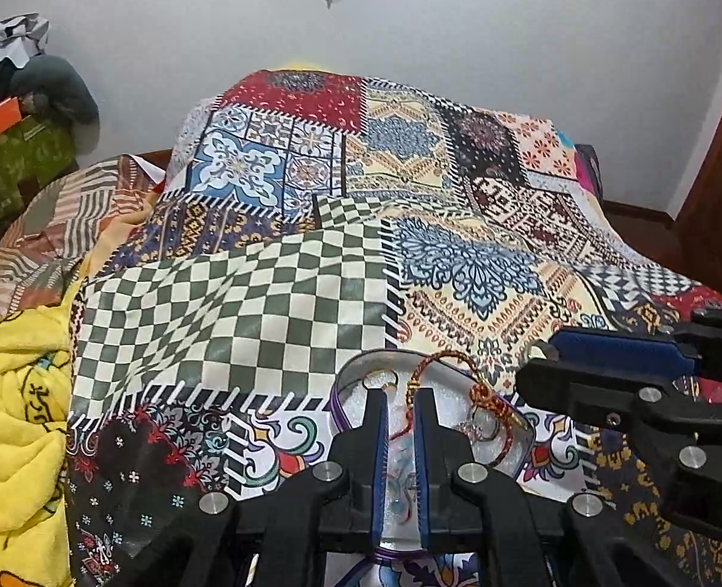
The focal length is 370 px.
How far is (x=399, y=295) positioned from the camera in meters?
0.227

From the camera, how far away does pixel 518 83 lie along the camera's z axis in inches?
47.73

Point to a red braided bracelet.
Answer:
[487, 401]

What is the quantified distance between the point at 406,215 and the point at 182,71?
1298mm

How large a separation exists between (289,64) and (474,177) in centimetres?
98.8

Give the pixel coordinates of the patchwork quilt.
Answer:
[295, 304]

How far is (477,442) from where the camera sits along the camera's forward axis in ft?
0.524

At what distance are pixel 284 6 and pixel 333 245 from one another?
1228 millimetres

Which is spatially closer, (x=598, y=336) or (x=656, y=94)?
(x=598, y=336)

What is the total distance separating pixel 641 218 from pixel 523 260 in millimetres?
2090

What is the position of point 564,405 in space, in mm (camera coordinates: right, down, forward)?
(62, 35, 99)

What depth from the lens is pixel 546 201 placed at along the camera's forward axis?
0.547 meters

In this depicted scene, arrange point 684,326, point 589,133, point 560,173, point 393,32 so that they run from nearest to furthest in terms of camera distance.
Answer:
point 684,326 → point 560,173 → point 393,32 → point 589,133

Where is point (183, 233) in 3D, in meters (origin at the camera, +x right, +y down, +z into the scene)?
(-0.201, -0.067, 0.379)

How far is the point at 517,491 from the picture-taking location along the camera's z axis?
65 millimetres

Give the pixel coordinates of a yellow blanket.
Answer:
(5, 419)

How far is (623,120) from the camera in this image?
4.208ft

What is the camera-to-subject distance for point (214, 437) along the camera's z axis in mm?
173

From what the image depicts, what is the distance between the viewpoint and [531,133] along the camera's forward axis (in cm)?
63.3

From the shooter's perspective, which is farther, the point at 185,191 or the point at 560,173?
the point at 560,173
